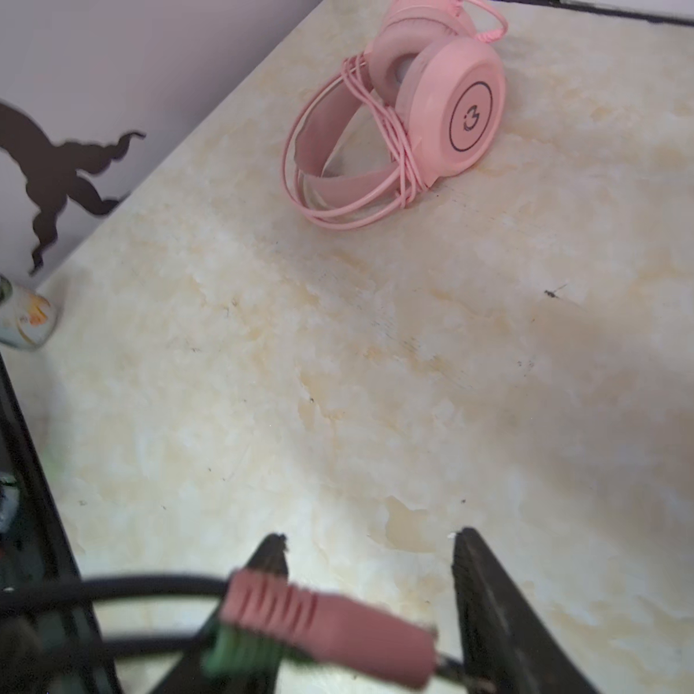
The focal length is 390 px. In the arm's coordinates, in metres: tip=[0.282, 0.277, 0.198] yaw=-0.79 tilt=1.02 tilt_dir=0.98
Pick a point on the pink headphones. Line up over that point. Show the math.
Pink headphones: at (433, 70)
Where the gripper would land: (452, 559)
Error right in the image: about 0.033 m, ignoring height (the point only appears left of the landing spot because of the viewpoint)
Error up in the image: about 0.308 m
Image right, in the arm's axes = (cos(yaw), sin(yaw)) = (cos(-0.79), sin(-0.79)) = (0.704, -0.710)
Image up, in the arm's axes = (-sin(yaw), cos(yaw)) = (0.710, 0.704)
Move = error right * image right + error up * image up = 0.033 * (0.704, -0.710) + 0.308 * (0.710, 0.704) = (0.242, 0.193) m
New position = tip + move = (0.282, 0.277) + (0.242, 0.193) = (0.524, 0.470) m
Length of the move = sqrt(0.242^2 + 0.193^2) = 0.310 m
Already lined up (within 0.02 m)? 0.310 >= 0.02, so no
